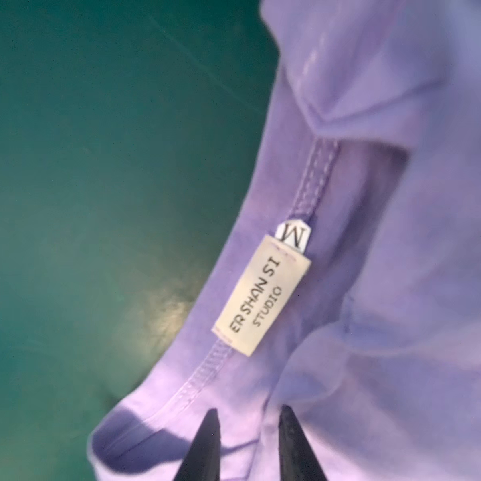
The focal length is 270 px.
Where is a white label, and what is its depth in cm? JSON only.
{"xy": [277, 266], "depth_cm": 8.6}
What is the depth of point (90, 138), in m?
0.09
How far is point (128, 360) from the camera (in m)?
0.11
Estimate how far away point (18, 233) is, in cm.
10.7
